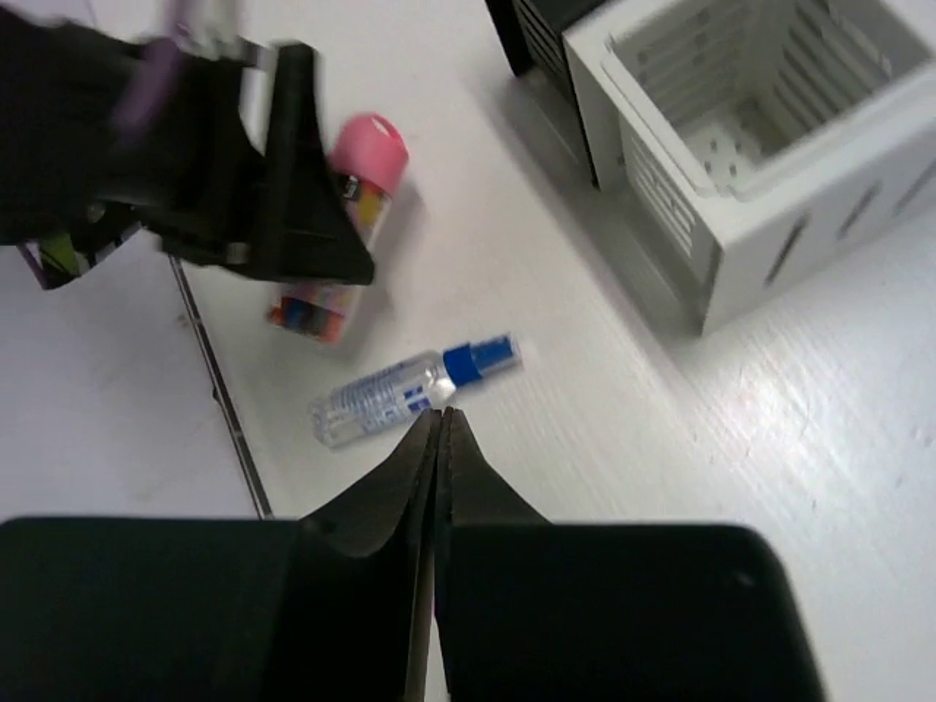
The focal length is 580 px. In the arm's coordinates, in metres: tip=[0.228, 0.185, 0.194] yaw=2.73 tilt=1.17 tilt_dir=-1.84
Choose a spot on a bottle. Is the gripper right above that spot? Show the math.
Bottle: pixel (388, 398)
Where the gripper would land: (558, 470)
Error right in the picture ≈ -0.093 m
Error up in the picture ≈ 0.040 m
Picture right, in the arm's axes = (cos(yaw), sin(yaw)) = (cos(2.73), sin(2.73)) = (-0.916, 0.400)
Picture up, in the arm's axes = (-sin(yaw), cos(yaw)) = (-0.400, -0.916)
Move = error right * picture right + error up * picture up = -0.093 * (-0.916, 0.400) + 0.040 * (-0.400, -0.916) = (0.069, -0.074) m
Goal = tip + move = (0.228, 0.185) + (0.069, -0.074) = (0.297, 0.111) m
Length of the move = sqrt(0.069^2 + (-0.074)^2) = 0.101 m
Lined up (within 0.02 m)? 0.101 >= 0.02, so no
